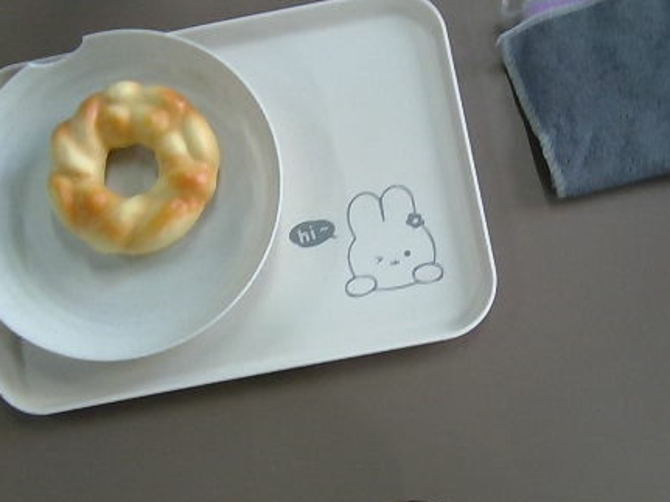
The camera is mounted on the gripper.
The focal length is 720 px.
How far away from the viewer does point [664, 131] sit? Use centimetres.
42.8 cm or so.
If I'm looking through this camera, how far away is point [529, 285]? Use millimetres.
It's 427 mm away.
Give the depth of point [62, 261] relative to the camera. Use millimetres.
It's 456 mm away.
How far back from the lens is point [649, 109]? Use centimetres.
Approximately 43.2 cm.
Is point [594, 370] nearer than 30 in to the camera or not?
Yes.
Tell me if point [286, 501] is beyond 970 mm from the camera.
No.
